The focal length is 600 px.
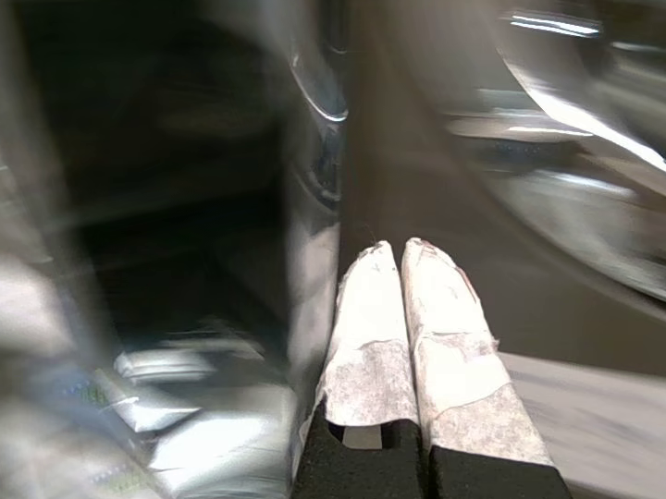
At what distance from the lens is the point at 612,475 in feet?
1.31

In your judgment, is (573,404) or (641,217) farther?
(573,404)

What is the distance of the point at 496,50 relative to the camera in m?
0.36

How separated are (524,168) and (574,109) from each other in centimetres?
4.7

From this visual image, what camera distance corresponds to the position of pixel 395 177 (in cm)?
43.5

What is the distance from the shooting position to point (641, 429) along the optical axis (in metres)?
0.38

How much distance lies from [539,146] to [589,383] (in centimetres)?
16.2

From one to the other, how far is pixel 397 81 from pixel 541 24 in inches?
4.02

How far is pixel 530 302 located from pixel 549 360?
0.04 m

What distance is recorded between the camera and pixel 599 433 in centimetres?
39.8

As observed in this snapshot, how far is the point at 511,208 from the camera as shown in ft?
1.28

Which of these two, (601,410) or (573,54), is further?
(601,410)

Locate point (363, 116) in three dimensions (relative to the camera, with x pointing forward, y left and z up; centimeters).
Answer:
(43.1, -2.2, 9.4)

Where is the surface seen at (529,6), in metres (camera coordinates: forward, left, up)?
(0.338, -0.109, 0.135)

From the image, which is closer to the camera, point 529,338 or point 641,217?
point 641,217

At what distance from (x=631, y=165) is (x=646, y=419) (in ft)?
0.54

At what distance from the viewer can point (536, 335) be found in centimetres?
40.7

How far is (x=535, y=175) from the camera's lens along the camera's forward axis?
371 mm

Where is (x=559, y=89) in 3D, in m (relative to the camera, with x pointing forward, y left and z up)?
(0.344, -0.129, 0.091)

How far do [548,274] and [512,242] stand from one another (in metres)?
0.03

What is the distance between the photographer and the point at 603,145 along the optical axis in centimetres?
34.0
